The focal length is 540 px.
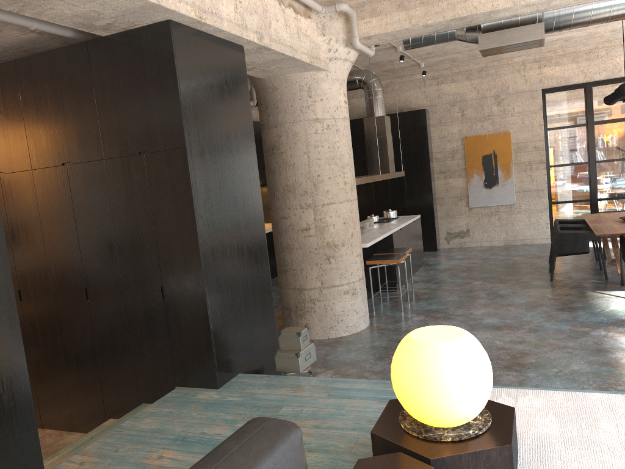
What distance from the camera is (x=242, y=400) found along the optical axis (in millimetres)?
3618

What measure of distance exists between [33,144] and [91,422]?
226 centimetres

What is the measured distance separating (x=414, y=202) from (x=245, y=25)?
7924mm

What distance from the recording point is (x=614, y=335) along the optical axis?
5.37 meters

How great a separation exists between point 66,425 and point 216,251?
207 centimetres

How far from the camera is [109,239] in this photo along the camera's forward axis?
4.06m

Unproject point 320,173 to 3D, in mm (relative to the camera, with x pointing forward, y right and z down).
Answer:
(6094, 86, -684)

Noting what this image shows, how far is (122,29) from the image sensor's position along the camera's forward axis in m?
3.71

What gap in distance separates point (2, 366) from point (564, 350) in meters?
4.69

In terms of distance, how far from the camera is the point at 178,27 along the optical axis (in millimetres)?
3682

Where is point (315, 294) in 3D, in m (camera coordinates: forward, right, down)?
(6.24, 0.03, 0.69)

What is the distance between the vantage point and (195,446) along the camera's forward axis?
3.06 metres

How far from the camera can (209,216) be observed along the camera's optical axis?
3888mm

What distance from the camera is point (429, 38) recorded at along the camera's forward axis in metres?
6.45

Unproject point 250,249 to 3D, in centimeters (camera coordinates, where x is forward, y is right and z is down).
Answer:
(441, -51, 12)

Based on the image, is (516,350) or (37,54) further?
(516,350)

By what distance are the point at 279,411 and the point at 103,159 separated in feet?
7.23

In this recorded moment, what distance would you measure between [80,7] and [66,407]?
10.3ft

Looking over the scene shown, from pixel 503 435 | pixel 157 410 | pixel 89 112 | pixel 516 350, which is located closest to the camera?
pixel 503 435

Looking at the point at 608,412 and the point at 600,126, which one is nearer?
the point at 608,412

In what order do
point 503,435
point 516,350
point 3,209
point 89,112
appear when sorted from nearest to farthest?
1. point 503,435
2. point 89,112
3. point 3,209
4. point 516,350

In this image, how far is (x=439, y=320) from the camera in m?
6.54

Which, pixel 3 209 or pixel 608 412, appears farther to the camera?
pixel 3 209
